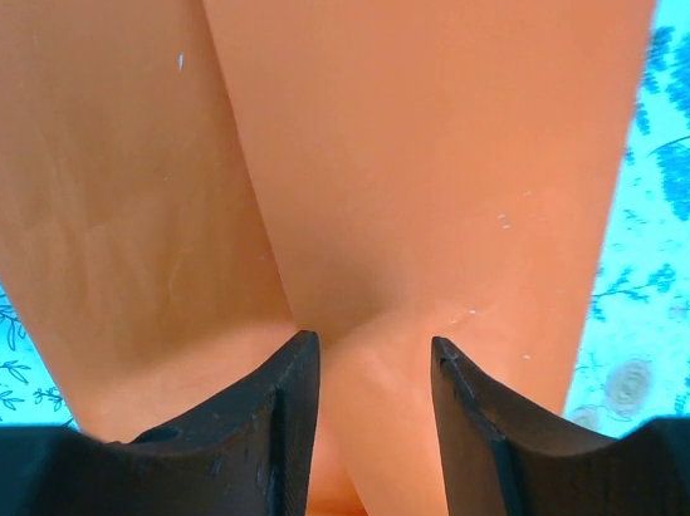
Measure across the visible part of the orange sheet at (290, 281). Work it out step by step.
True size: about 25.0 cm
Edge pixels: (3, 281), (591, 281)
Apparent size = 591 - 3 = 588 px
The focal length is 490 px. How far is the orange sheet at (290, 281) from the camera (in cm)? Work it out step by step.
Distance = focal length * true size / apparent size = 490 * 25.0 / 588 = 20.8 cm
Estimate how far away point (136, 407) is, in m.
0.179
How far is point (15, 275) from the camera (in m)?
0.158
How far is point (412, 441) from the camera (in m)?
0.215
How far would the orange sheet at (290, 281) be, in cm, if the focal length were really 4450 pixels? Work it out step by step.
Distance = focal length * true size / apparent size = 4450 * 25.0 / 588 = 189.2 cm
